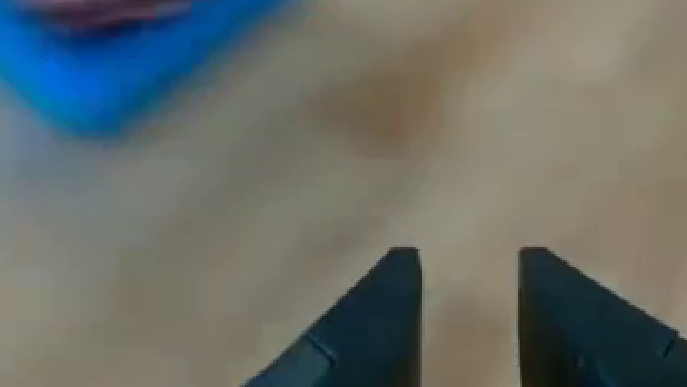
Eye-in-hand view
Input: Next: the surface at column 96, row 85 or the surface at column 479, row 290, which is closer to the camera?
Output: surface at column 96, row 85
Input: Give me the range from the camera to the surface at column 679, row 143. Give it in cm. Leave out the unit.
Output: 33.0
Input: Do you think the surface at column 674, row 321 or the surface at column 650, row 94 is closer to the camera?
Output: surface at column 674, row 321
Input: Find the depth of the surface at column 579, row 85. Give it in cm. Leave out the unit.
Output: 32.6
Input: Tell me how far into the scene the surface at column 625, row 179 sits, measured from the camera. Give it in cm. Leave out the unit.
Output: 31.0
